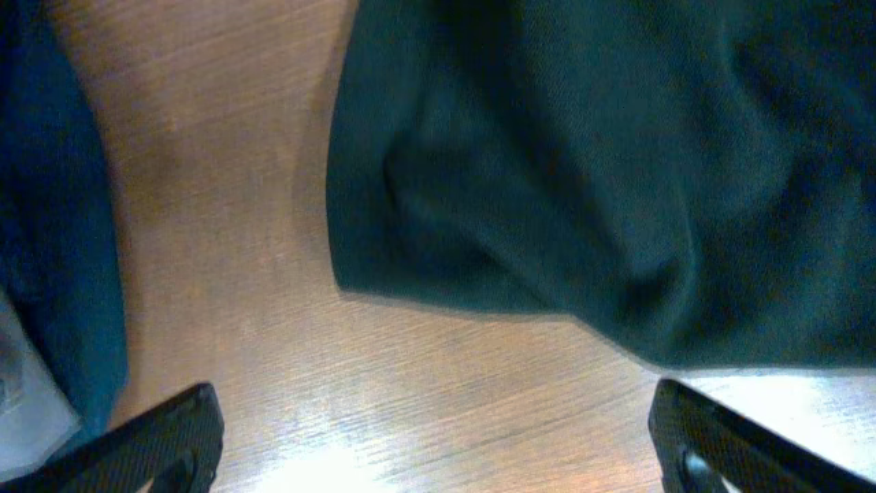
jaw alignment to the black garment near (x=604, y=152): Right: 5.6cm; up: 3.5cm
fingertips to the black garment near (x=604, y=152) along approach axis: 7.7cm
